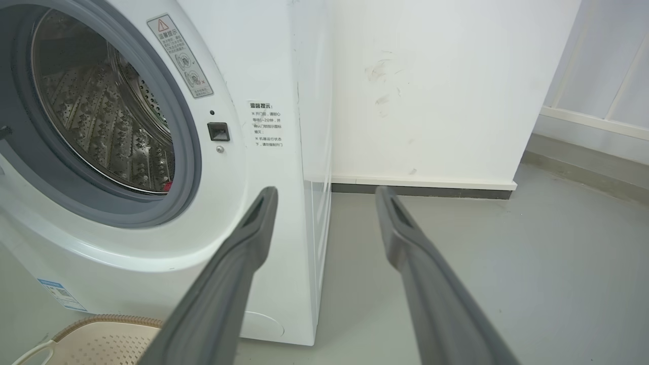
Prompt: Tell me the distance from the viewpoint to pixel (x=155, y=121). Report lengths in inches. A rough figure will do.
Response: 28 in

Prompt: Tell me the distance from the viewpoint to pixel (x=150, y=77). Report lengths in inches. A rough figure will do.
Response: 10 in

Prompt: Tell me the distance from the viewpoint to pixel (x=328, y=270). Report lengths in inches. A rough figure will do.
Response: 27 in

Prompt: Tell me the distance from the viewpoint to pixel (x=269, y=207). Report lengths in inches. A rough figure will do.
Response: 4 in

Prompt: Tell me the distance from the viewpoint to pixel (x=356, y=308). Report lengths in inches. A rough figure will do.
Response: 24 in

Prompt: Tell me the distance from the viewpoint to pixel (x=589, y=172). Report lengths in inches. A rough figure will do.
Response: 39 in

